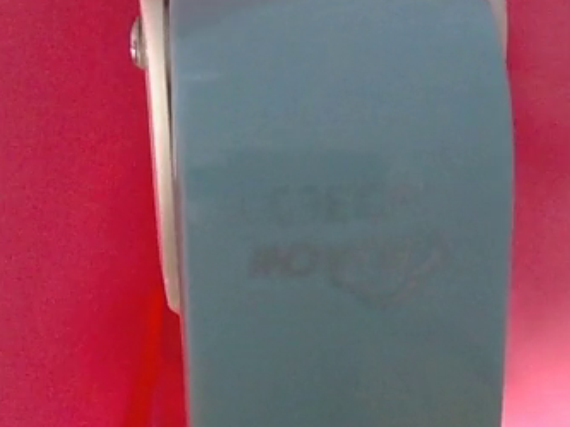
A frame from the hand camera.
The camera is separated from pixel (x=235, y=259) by 6 centimeters.
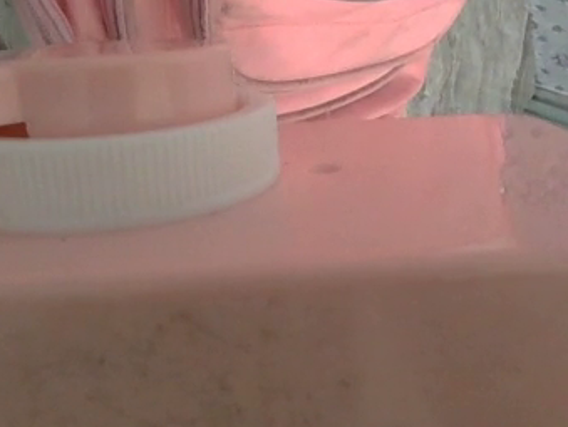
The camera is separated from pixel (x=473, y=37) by 60 centimeters.
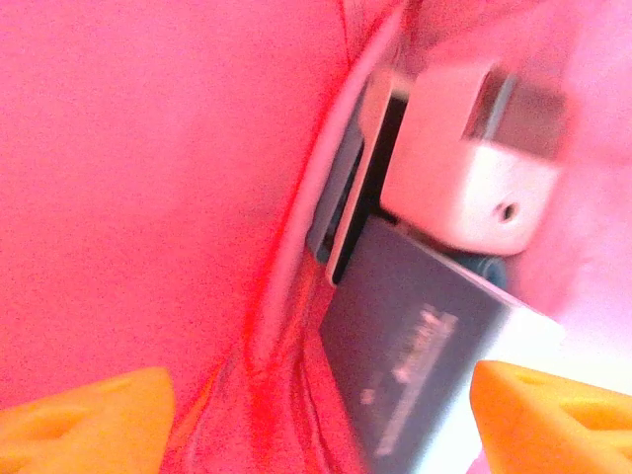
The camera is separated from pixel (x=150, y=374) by 9 centimeters.
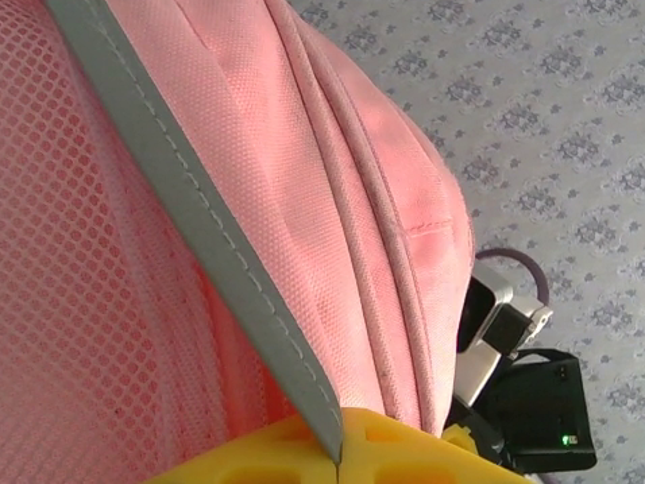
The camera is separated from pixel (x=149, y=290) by 10 centimeters.
